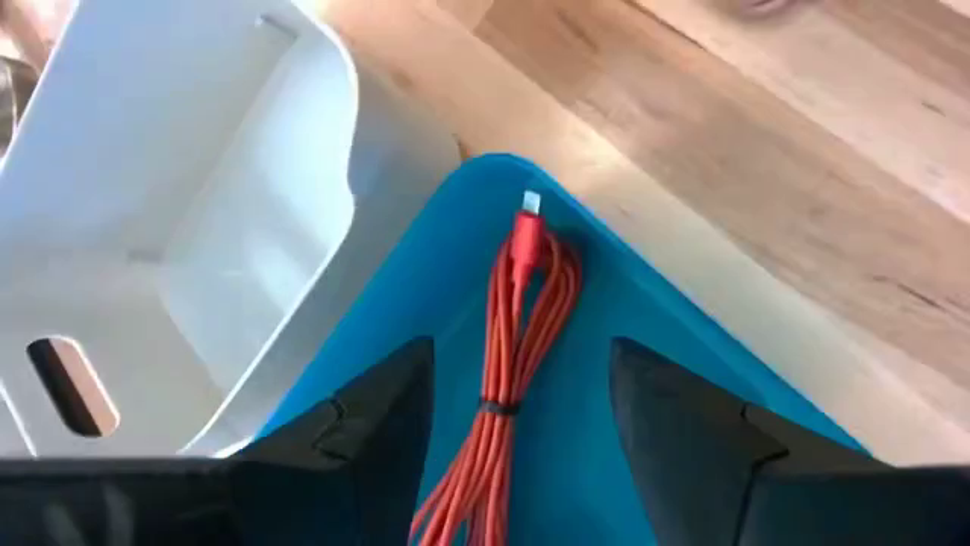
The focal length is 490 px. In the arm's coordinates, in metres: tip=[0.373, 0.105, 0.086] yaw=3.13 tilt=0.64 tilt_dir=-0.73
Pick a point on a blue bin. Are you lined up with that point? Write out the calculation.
Blue bin: pixel (685, 328)
Spot straight below the gripper: (629, 339)
Offset right in the image ≈ 0.020 m
Offset up in the image ≈ 0.004 m
Image right, in the arm's axes = (cos(yaw), sin(yaw)) = (cos(3.13), sin(3.13)) = (-1.000, 0.012)
Image up, in the arm's axes = (-sin(yaw), cos(yaw)) = (-0.012, -1.000)
Move = offset right · image right + offset up · image up = 0.020 · (-1.000, 0.012) + 0.004 · (-0.012, -1.000) = (-0.020, -0.004) m
Goal = tip + move = (0.373, 0.105) + (-0.020, -0.004) = (0.353, 0.101) m
Distance to move = √((-0.020)² + (-0.004)²) = 0.02040 m
Lined up (within 0.02 m)? 0.02040 ≥ 0.02, so no
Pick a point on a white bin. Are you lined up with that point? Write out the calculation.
White bin: pixel (182, 243)
Spot straight below the gripper: (629, 339)
Offset right in the image ≈ -0.249 m
Offset up in the image ≈ 0.049 m
Image right, in the arm's axes = (cos(yaw), sin(yaw)) = (cos(3.13), sin(3.13)) = (-1.000, 0.012)
Image up, in the arm's axes = (-sin(yaw), cos(yaw)) = (-0.012, -1.000)
Move = offset right · image right + offset up · image up = -0.249 · (-1.000, 0.012) + 0.049 · (-0.012, -1.000) = (0.248, -0.052) m
Goal = tip + move = (0.373, 0.105) + (0.248, -0.052) = (0.621, 0.053) m
Distance to move = √(0.248² + (-0.052)²) = 0.253 m
Lined up (within 0.02 m)? 0.253 ≥ 0.02, so no
